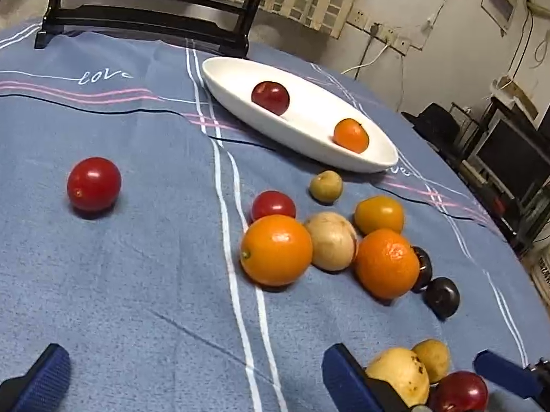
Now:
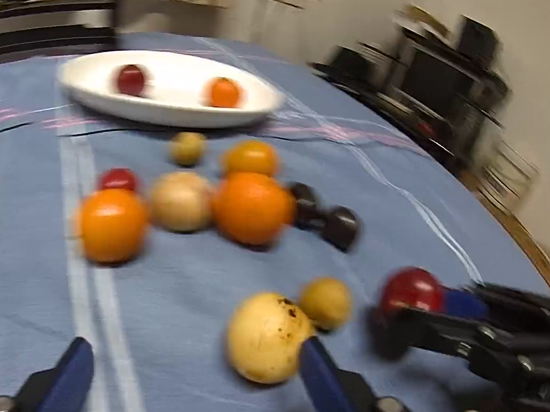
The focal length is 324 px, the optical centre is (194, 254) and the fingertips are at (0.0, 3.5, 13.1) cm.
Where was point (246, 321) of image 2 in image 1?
[383, 370]
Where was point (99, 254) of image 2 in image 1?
[262, 277]
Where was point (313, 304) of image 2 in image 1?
[427, 363]
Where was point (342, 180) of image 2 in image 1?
[440, 248]
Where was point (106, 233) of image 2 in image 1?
[278, 259]
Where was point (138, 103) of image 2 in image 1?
[283, 125]
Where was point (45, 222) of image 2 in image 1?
[194, 224]
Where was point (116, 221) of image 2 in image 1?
[289, 249]
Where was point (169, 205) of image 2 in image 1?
[329, 245]
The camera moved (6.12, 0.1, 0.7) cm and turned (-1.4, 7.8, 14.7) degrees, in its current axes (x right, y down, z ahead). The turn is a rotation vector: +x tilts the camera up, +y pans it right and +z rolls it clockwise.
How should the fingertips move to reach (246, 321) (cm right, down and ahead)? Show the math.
In image 1: (383, 370)
Lens distortion: too large to triangulate
Depth by eye ≈ 12.2 cm
Right of the camera = (x - centre x) * depth / focal length = (246 - 194) * 12.2 / 324 = 2.0 cm
Down from the camera = (y - centre y) * depth / focal length = (321 - 254) * 12.2 / 324 = 2.5 cm
From the fingertips = (right, down, depth) - fingertips = (2.0, 2.5, 12.2) - (0.0, 3.5, 13.1) = (2.0, -1.0, -0.9) cm
Between the fingers? maybe
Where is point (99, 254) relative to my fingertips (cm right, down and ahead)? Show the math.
In image 1: (262, 277)
Lens distortion: small
With the camera's turn undone = (262, 277) rotated by (1.4, -7.8, -14.7) degrees = (220, 257)
Shift in x = 220 - 99 = 121 px
Pixels from centre = 220 - 194 = 26 px
Depth = (focal length * move right - pixels from centre * move ahead) / shift = (324 * 6.12 - 26 * 0.7) / 121 = (1982.88 - 18.2) / 121 = 1964.68 / 121 = 16.2 cm
Right of the camera ≈ -4.9 cm
Down from the camera ≈ 0.0 cm
From the fingertips = (right, down, depth) - fingertips = (-4.9, 0.0, 16.2) - (0.0, 3.5, 13.1) = (-4.9, -3.5, 3.1) cm
Between the fingers? no
